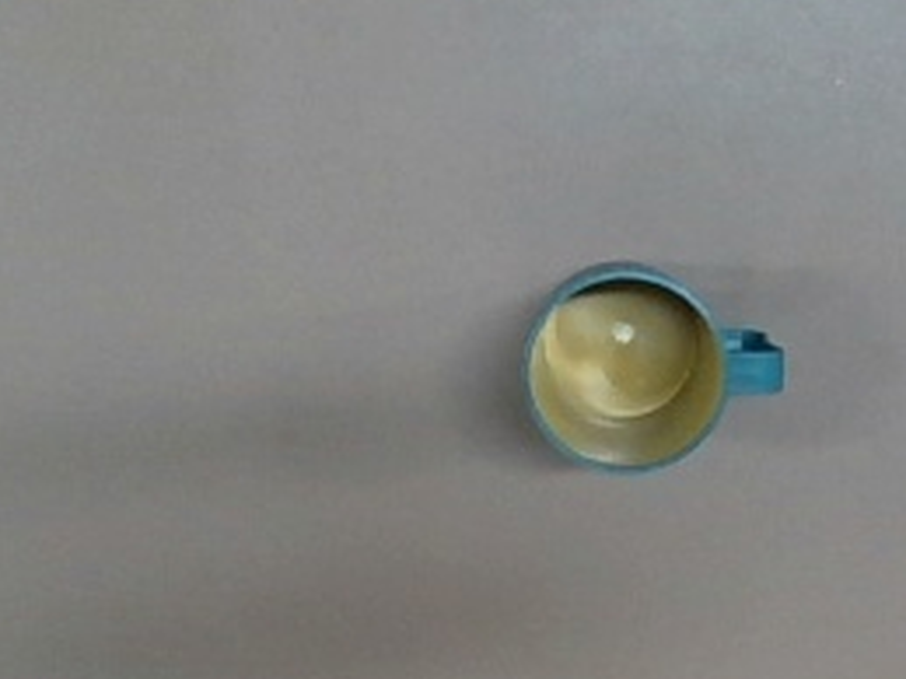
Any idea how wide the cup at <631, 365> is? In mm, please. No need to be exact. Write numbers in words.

ninety-five millimetres

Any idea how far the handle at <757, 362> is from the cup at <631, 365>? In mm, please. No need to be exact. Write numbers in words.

sixty-one millimetres

